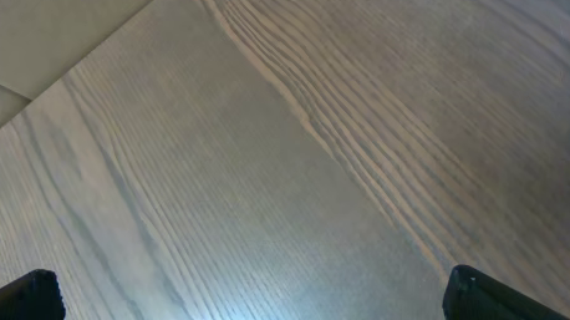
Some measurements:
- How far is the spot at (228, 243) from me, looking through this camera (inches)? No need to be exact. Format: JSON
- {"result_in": 15}
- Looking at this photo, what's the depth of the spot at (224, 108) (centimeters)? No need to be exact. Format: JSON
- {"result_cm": 41}
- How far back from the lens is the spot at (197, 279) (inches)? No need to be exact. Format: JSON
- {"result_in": 15}
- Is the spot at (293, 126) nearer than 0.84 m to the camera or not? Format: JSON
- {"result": true}
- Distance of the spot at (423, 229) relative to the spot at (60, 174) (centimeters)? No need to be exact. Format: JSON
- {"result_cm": 38}
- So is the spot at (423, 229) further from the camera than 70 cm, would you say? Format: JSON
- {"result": false}
